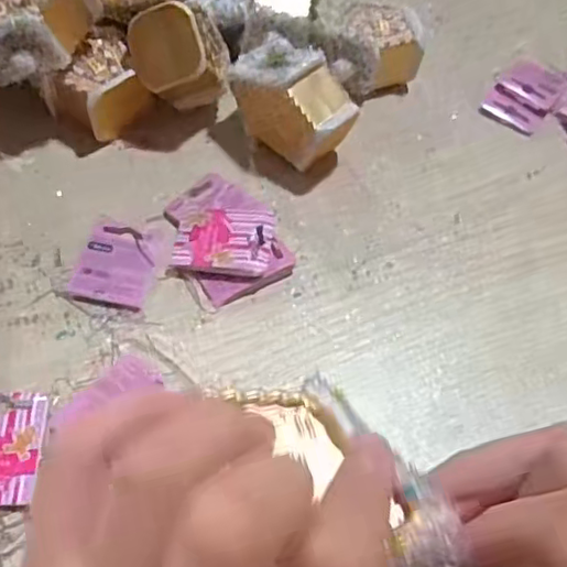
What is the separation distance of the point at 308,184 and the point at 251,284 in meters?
0.098

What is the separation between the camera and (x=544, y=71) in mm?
548

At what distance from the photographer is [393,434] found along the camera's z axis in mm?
355

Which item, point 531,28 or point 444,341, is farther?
point 531,28

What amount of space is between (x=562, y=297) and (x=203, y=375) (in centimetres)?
23.2

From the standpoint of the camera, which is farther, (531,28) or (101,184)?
(531,28)

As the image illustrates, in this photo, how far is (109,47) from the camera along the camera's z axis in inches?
17.23

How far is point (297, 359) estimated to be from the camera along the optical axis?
1.232 feet

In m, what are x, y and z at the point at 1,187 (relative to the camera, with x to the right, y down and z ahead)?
(-0.181, -0.062, 0.419)

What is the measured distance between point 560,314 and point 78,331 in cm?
29.1

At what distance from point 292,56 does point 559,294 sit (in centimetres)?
22.7

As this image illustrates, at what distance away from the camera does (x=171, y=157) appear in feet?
1.478

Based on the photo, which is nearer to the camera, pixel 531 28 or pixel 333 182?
pixel 333 182

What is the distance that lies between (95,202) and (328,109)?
0.160 m

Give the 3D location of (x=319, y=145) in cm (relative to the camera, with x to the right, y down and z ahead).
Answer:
(2.3, -8.8, 42.6)

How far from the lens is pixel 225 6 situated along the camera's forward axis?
0.473 metres

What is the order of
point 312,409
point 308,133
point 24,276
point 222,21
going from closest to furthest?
1. point 312,409
2. point 24,276
3. point 308,133
4. point 222,21

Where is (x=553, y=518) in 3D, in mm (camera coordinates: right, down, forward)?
(60, 52, 152)

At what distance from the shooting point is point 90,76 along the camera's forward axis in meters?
0.427

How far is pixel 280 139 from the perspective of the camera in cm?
44.1

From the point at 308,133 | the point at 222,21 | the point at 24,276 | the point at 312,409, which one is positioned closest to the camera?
the point at 312,409

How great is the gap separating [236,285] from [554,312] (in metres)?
0.199

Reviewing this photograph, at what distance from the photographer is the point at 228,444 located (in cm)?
14.8
